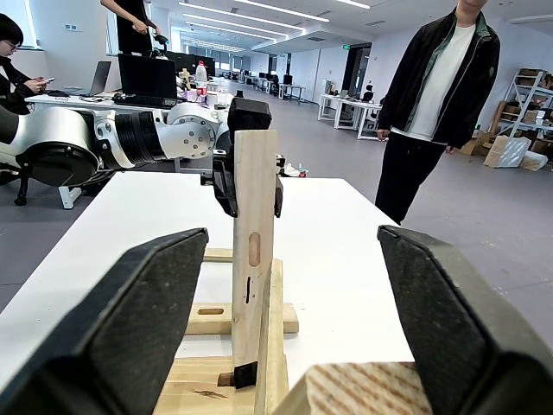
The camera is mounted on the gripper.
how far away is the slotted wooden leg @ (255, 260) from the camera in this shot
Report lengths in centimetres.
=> About 24.5 centimetres.
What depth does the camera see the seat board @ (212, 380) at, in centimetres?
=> About 25.3 centimetres.
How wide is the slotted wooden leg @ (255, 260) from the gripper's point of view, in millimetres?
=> About 37 millimetres.
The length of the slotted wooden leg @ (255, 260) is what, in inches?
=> About 9.4 inches.
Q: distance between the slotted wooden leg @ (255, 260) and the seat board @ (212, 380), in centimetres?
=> About 12.5 centimetres.
